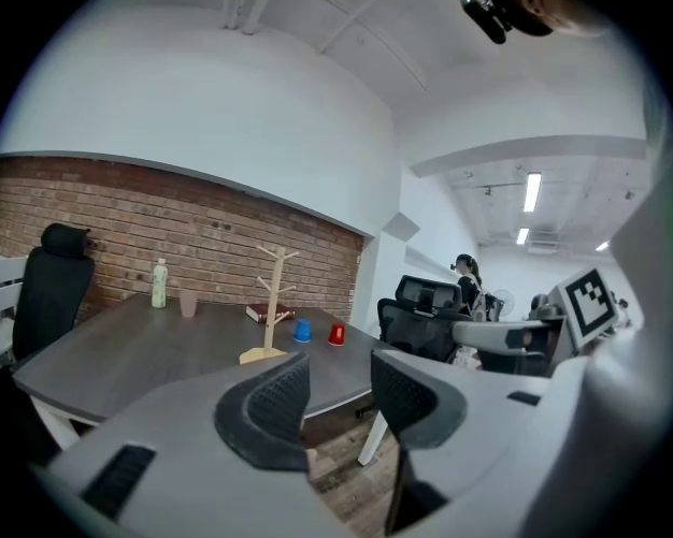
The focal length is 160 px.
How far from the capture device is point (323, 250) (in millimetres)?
1229

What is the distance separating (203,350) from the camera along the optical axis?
37.4cm

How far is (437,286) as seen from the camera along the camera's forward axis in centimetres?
67.4

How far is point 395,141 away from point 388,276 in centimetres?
148.2

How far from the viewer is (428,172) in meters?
1.30

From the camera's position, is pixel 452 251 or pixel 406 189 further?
pixel 452 251

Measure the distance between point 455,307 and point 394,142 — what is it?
1.77m

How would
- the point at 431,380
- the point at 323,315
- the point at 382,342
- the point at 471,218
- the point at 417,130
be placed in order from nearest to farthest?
the point at 431,380 → the point at 382,342 → the point at 323,315 → the point at 417,130 → the point at 471,218

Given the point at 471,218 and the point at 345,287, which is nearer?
the point at 345,287

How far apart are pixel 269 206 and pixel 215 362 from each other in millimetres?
908

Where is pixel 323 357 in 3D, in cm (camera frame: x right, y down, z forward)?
(-4.8, 31.2, 53.0)

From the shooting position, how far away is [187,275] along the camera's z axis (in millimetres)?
712

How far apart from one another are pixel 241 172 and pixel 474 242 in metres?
5.79

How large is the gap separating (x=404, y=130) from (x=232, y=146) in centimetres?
168.5

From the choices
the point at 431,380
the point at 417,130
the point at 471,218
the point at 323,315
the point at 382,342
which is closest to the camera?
the point at 431,380

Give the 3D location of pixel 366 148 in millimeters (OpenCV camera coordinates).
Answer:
(257, -1059, 1216)

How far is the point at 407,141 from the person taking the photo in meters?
1.31

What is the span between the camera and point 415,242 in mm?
1756

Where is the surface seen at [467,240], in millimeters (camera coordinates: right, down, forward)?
(3268, -732, 3370)

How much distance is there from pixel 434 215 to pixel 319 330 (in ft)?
7.53

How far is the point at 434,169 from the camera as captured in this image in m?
1.23

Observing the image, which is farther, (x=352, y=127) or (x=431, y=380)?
(x=352, y=127)

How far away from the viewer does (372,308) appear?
4.331ft
